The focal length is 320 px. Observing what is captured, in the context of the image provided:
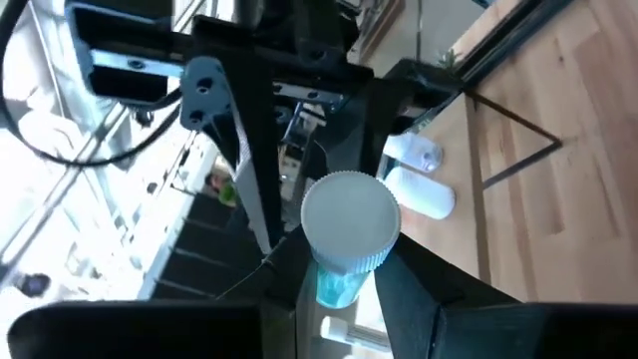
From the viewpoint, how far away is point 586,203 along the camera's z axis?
0.335m

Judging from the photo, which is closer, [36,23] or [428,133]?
[428,133]

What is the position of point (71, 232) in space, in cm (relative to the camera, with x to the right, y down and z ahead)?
(-251.9, 50.7, 321.6)

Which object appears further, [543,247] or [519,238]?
[519,238]

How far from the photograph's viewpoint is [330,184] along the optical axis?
0.293 ft

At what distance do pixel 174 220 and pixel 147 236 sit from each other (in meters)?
0.345

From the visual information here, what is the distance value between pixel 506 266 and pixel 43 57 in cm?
365.2

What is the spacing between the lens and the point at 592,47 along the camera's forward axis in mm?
399

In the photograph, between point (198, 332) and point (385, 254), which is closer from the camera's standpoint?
point (198, 332)

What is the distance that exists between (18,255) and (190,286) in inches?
59.94

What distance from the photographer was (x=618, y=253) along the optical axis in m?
0.291

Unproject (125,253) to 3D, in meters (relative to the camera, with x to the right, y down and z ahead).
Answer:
(-2.120, 0.771, 3.460)

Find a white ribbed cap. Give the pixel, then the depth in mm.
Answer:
(348, 224), 83 mm

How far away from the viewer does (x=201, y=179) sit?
366.9 cm

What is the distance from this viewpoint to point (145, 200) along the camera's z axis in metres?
3.550

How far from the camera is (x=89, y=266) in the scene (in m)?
3.351

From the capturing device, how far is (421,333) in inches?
2.70

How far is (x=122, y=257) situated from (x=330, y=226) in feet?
13.372
